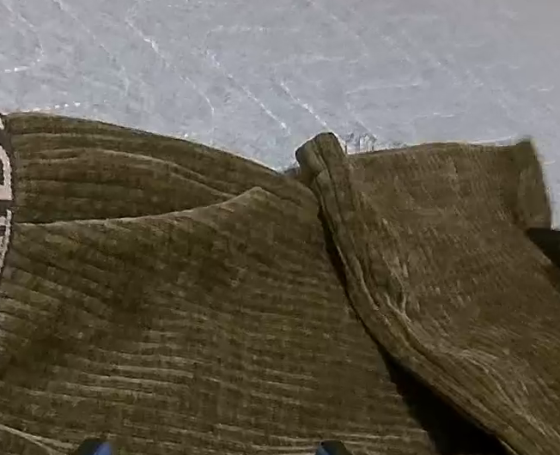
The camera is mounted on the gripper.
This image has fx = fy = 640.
Q: Depth reading at the spot at pixel <206, 115>? Roughly is fine. Spell it out.
A: Fifteen inches
Q: Depth reading at the spot at pixel <491, 31>? Roughly is fine. Spell it out.
A: Twenty-seven inches
Q: Depth reading at the spot at pixel <168, 43>? Roughly is fine. Spell it out.
A: Sixteen inches
